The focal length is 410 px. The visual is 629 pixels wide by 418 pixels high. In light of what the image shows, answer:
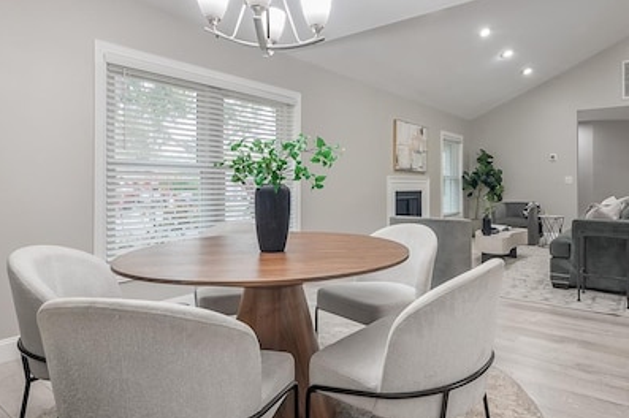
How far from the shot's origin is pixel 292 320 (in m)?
1.75

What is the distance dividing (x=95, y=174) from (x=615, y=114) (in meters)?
7.99

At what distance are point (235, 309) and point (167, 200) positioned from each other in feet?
4.75

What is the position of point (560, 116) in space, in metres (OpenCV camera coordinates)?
(4.46, -1.68, 6.82)

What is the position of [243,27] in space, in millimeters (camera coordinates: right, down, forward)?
(-580, -1558, 3573)

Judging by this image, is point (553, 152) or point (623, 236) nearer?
point (623, 236)

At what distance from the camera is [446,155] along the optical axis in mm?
7266

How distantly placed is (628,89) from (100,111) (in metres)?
7.35

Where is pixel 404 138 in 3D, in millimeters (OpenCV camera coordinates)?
(1362, -1050, 5924)

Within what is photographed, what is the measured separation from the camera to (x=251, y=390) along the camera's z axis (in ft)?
3.52

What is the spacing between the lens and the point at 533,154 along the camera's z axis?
7221 mm

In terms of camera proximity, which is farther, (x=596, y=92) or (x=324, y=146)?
(x=596, y=92)

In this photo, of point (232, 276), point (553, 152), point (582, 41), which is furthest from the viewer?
point (553, 152)

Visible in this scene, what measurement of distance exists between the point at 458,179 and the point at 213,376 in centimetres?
734

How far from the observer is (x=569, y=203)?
6.89m

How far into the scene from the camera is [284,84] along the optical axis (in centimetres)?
418

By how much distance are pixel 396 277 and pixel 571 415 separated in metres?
1.04

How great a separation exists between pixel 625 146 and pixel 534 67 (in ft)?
11.5

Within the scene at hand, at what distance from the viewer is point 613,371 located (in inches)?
83.9

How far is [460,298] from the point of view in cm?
111

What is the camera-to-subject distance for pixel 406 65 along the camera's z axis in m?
5.11

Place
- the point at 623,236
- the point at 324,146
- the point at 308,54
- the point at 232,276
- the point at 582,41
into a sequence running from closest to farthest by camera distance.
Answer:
the point at 232,276 < the point at 324,146 < the point at 623,236 < the point at 308,54 < the point at 582,41

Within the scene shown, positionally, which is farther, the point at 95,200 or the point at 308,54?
the point at 308,54
